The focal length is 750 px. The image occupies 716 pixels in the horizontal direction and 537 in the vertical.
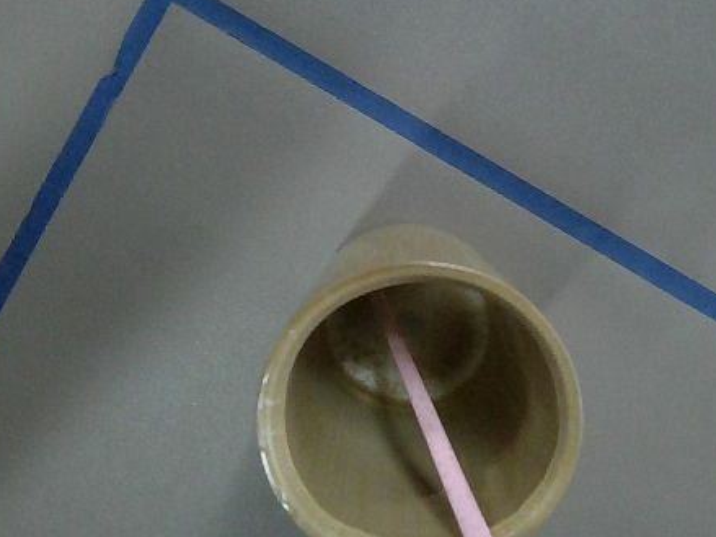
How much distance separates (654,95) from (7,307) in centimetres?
28.5

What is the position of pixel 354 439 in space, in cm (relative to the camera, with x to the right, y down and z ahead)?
(-0.1, 5.8, 25.9)

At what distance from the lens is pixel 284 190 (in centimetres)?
31.5

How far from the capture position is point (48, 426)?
0.335m

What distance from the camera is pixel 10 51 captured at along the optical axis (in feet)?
1.026

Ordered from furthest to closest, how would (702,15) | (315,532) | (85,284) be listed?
(85,284) > (702,15) > (315,532)

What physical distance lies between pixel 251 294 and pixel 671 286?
0.177m

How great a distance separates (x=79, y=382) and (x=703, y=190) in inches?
10.85

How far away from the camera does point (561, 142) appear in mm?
306

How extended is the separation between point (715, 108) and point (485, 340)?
13.5cm

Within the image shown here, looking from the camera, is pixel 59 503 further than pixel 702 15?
Yes

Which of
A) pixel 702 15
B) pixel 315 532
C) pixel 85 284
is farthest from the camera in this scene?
pixel 85 284

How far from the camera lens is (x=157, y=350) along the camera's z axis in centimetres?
32.8

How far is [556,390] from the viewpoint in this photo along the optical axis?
198 mm

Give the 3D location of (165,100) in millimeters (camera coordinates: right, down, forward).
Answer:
(-79, -69, 312)

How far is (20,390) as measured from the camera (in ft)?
1.094

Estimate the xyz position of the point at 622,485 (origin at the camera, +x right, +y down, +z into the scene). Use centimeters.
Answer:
(11.4, 9.3, 32.5)

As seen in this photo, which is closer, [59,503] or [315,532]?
[315,532]

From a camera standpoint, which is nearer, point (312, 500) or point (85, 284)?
point (312, 500)

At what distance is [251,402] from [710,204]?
0.210m

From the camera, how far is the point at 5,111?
1.038 feet

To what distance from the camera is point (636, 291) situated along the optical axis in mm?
313

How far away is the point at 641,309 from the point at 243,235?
17.0 centimetres
